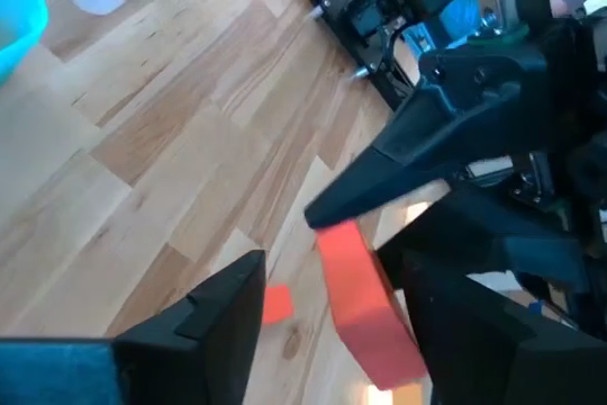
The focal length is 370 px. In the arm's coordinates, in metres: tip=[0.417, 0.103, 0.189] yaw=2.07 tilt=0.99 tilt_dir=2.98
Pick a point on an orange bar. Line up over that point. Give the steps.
Orange bar: at (368, 316)
Spot straight below the gripper: (340, 269)
Error right in the picture ≈ -0.007 m (measured parallel to the ground, though from here the point appears right of the landing spot)
Error up in the picture ≈ -0.015 m
Picture right, in the arm's axes = (cos(yaw), sin(yaw)) = (cos(2.07), sin(2.07)) = (-0.479, 0.878)
Picture up, in the arm's axes = (-sin(yaw), cos(yaw)) = (-0.878, -0.479)
Move = error right × picture right + error up × picture up = -0.007 × (-0.479, 0.878) + (-0.015) × (-0.878, -0.479) = (0.017, 0.001) m
Goal = tip + move = (0.417, 0.103) + (0.017, 0.001) = (0.434, 0.104) m
Length of the move = √(0.017² + 0.001²) = 0.017 m
Lined up to begin with (within 0.02 m)? 0.017 < 0.02, so yes
